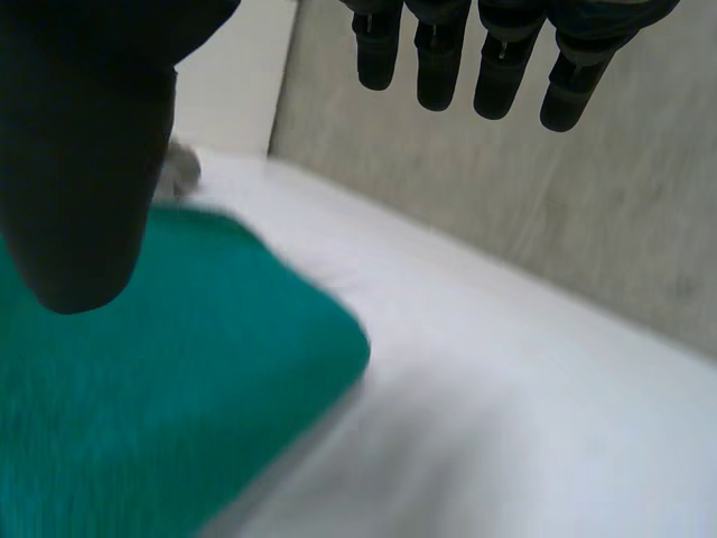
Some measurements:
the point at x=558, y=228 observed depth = 24.6 inches
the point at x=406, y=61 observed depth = 29.2 inches
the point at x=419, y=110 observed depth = 29.1 inches
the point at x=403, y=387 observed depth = 11.8 inches
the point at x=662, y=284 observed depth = 21.9 inches
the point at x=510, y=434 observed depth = 11.3 inches
